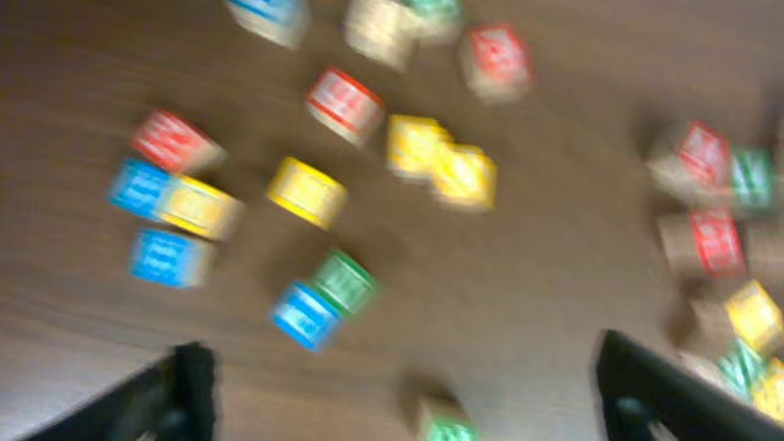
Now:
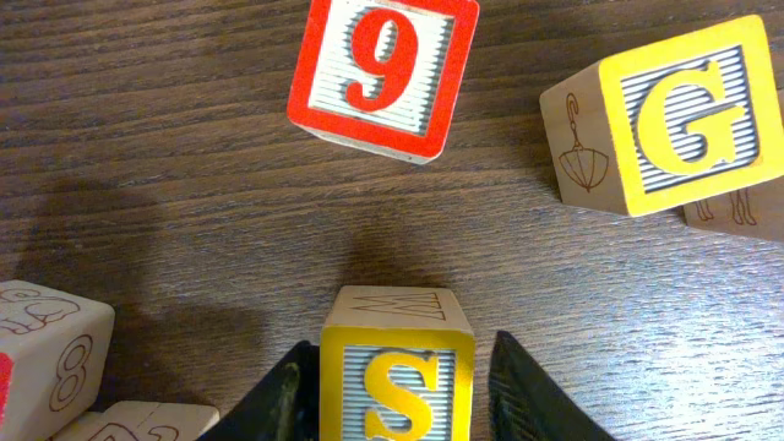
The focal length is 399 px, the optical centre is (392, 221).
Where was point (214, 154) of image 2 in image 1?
[279, 110]
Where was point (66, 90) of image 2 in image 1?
[238, 69]
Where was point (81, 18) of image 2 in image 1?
[255, 50]
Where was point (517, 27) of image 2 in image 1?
[397, 110]
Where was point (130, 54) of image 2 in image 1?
[266, 67]
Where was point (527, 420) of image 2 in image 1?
on the gripper
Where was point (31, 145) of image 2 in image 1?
[216, 81]
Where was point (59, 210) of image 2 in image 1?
[214, 106]
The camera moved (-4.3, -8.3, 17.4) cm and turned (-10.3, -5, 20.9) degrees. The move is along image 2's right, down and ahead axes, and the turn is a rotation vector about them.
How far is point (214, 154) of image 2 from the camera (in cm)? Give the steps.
Match in image 1: (279, 110)
Lens distortion: small
Corrected for the turn = (279, 110) rotated by (10.3, 5, -20.9) degrees = (264, 78)
Disparity in y = 78 − 154 = -76 px
Pixels from centre = 78 − 221 = -143 px
Depth = (focal length × move down − pixels from centre × move ahead) ÷ disparity = (399 × (-8.3) − (-143) × 17.4) ÷ (-76) = (-3311.7 − (-2488.2)) ÷ (-76) = -823.5 ÷ (-76) = 10.8 cm
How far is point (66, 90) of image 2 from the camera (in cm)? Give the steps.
Match in image 1: (238, 69)
Lens distortion: small
Corrected for the turn = (238, 69) rotated by (10.3, 5, -20.9) degrees = (208, 53)
Disparity in x = 208 − 66 = 142 px
Pixels from centre = 208 − 392 = -184 px
Depth = (focal length × move right − pixels from centre × move ahead) ÷ disparity = (399 × (-4.3) − (-184) × 17.4) ÷ 142 = (-1715.7 − (-3201.6)) ÷ 142 = 1485.9 ÷ 142 = 10.5 cm
